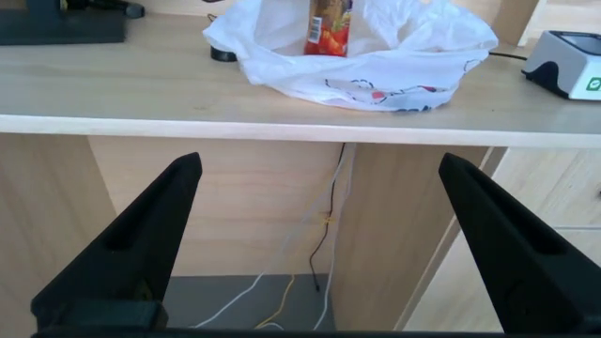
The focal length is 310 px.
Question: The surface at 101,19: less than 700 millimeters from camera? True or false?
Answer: True

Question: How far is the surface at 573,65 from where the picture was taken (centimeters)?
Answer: Depth: 39.9 centimeters.

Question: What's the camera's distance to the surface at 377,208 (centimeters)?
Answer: Depth: 69.5 centimeters.

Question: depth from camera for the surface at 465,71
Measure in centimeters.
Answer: 36.1 centimeters.

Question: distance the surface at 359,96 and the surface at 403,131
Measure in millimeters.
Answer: 61 millimeters

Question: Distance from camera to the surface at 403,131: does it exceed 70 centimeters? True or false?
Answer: False

